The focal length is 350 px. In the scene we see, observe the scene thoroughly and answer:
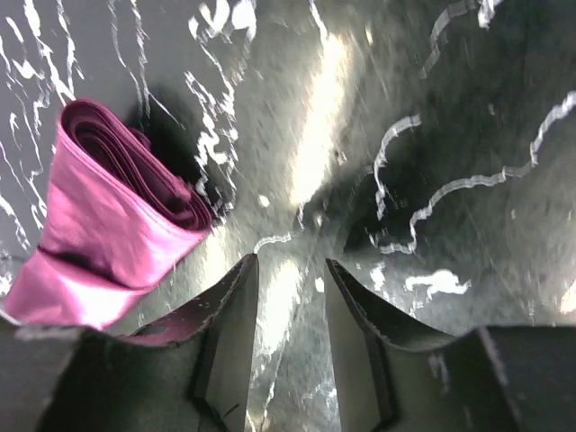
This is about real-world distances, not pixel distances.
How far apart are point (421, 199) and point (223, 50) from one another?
94 millimetres

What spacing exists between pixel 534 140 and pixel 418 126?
0.109 feet

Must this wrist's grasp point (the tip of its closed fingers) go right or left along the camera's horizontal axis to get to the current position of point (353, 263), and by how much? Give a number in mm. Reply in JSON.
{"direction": "right", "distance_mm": 29}

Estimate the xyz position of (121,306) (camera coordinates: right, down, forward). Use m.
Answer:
(-0.119, 0.060, 0.244)

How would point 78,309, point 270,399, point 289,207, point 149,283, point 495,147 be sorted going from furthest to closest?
point 78,309, point 270,399, point 149,283, point 289,207, point 495,147

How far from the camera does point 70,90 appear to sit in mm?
188

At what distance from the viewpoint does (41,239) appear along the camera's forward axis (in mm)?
248

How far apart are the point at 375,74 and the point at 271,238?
8.7cm

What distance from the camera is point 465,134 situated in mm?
111

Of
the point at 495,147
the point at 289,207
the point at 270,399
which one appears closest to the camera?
the point at 495,147

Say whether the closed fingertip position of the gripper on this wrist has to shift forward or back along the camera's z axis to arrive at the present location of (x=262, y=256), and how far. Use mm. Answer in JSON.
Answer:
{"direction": "forward", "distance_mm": 29}

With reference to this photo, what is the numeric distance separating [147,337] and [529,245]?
119 mm

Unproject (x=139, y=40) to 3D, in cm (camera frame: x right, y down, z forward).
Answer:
(-6.7, -7.8, 15.2)

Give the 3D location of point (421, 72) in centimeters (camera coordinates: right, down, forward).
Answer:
(4.0, -4.6, 10.8)

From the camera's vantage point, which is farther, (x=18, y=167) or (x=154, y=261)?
(x=18, y=167)

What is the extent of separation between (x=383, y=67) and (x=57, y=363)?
11.4cm

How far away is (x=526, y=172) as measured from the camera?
0.353 ft

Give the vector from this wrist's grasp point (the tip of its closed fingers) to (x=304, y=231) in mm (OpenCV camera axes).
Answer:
(8, -14, 9)

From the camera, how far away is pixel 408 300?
5.89 inches

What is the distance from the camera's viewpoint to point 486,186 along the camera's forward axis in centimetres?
11.5

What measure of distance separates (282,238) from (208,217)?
0.040 m

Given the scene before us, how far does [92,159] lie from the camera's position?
6.07 inches

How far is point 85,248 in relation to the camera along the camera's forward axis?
0.227 metres

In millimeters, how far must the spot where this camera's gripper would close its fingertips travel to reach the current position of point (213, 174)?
57

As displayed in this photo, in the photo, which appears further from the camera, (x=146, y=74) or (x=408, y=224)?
(x=146, y=74)

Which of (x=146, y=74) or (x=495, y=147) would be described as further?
(x=146, y=74)

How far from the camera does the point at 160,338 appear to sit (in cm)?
6.6
